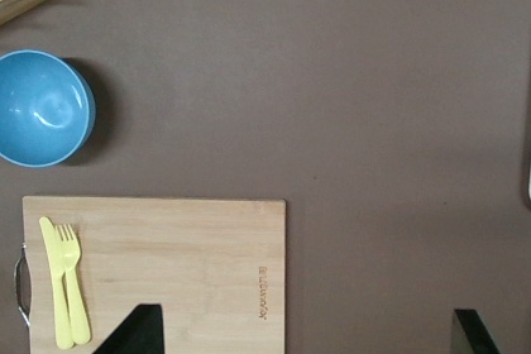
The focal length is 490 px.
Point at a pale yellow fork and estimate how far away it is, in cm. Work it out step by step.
Location: (80, 329)
Edge pixels: (66, 224), (83, 342)
Apparent size = sqrt((83 - 66)**2 + (342 - 224)**2) = 119 px
Real size ~ 15.5 cm
Depth = focal length * real size / apparent size = 490 * 15.5 / 119 = 63.8 cm
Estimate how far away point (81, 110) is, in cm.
59.4
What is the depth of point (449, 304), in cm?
63.5
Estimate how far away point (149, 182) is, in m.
0.620
